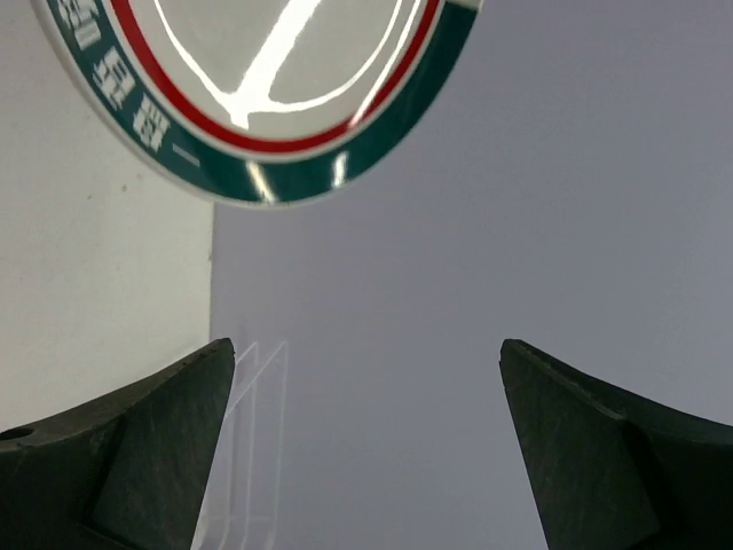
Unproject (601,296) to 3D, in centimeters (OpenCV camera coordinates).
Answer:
(29.0, 2.3, 56.5)

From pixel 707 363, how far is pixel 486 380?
27.2 centimetres

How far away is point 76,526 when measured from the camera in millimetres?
69

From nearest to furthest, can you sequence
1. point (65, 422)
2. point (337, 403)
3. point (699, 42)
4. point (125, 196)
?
1. point (65, 422)
2. point (125, 196)
3. point (699, 42)
4. point (337, 403)

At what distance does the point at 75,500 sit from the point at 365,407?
592 millimetres

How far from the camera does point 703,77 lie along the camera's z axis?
1.608ft

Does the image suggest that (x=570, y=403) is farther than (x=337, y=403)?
No

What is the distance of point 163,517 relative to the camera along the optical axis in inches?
3.84

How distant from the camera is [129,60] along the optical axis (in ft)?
0.47

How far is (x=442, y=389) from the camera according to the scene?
2.076 feet

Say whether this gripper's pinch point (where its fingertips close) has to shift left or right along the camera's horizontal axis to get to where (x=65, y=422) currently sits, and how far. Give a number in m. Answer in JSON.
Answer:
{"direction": "left", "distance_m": 0.054}

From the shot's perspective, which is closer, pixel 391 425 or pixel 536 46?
pixel 536 46

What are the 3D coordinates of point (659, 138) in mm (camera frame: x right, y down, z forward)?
(330, -161, 512)

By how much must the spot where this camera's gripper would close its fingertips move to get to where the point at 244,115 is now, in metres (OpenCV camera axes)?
(-0.055, -0.096, 0.051)

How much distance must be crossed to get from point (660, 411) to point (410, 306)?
531 millimetres

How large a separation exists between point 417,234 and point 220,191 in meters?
0.42

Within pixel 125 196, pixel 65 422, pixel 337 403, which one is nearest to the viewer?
pixel 65 422

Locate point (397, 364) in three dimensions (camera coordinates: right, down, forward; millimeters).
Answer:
(36, 121, 629)

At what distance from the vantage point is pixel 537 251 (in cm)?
59.1

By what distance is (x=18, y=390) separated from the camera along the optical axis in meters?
0.29

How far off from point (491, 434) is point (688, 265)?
1.097 ft

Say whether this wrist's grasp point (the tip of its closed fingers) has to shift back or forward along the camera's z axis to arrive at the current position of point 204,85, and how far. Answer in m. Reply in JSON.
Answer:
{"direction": "forward", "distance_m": 0.037}

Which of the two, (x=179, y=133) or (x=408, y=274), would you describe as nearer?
(x=179, y=133)

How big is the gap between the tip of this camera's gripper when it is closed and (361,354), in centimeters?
48.7

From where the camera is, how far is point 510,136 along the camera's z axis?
1.877 ft

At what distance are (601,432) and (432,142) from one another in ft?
1.75

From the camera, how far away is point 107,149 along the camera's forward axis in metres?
0.36
